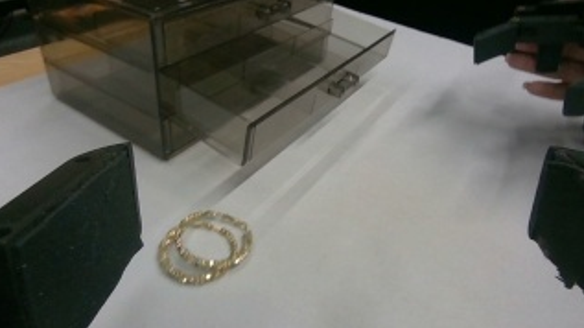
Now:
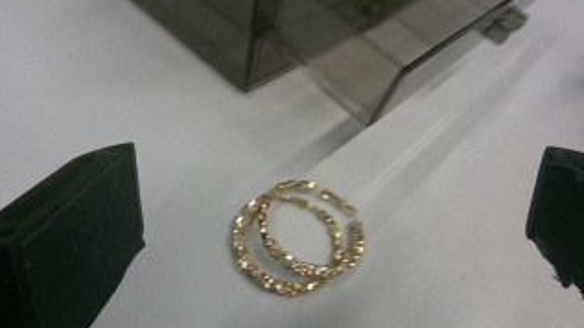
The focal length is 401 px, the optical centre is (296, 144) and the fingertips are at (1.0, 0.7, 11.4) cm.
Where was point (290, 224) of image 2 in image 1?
[201, 241]
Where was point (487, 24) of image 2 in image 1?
[325, 86]
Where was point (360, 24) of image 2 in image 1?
[250, 101]
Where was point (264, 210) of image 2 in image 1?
[180, 233]
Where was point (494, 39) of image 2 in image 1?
[335, 95]
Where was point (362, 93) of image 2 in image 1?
[240, 147]
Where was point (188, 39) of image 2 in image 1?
[121, 131]
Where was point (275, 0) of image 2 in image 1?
[172, 95]
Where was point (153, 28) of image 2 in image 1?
[94, 127]
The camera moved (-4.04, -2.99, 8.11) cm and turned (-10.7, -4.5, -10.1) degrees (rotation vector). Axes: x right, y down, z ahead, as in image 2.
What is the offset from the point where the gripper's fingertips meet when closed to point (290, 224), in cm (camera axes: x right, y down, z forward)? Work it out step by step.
In image 1: (201, 241)
Lens distortion: small
With the camera's turn undone = (201, 241) rotated by (10.7, 4.5, 10.1) degrees = (227, 149)
Disparity in y = 149 - 224 = -75 px
Pixels from centre = 149 - 144 = 5 px
Depth = (focal length * move down - pixels from centre * move ahead) / disparity = (401 * (-2.99) - 5 * 8.11) / (-75) = (-1198.99 - 40.55) / (-75) = -1239.54 / (-75) = 16.5 cm
Right of the camera = (x - centre x) * depth / focal length = (290 - 296) * 16.5 / 401 = -0.2 cm
Down from the camera = (y - centre y) * depth / focal length = (224 - 144) * 16.5 / 401 = 3.3 cm
From the fingertips = (right, down, depth) - fingertips = (-0.2, 3.3, 16.5) - (1.0, 0.7, 11.4) = (-1.2, 2.6, 5.1) cm
Is that point where the fingertips would close? no
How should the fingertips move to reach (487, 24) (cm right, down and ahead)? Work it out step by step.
In image 1: (325, 86)
Lens distortion: small
With the camera's turn undone = (325, 86) rotated by (10.7, 4.5, 10.1) degrees = (376, 15)
Disparity in x = 376 - 487 = -111 px
Pixels from centre = 376 - 296 = 80 px
Depth = (focal length * move right - pixels from centre * move ahead) / disparity = (401 * (-4.04) - 80 * 8.11) / (-111) = (-1620.04 - 648.8) / (-111) = -2268.84 / (-111) = 20.4 cm
Right of the camera = (x - centre x) * depth / focal length = (487 - 296) * 20.4 / 401 = 9.7 cm
Down from the camera = (y - centre y) * depth / focal length = (24 - 144) * 20.4 / 401 = -6.1 cm
From the fingertips = (right, down, depth) - fingertips = (9.7, -6.1, 20.4) - (1.0, 0.7, 11.4) = (8.7, -6.8, 9.0) cm
Is that point where the fingertips would close? no
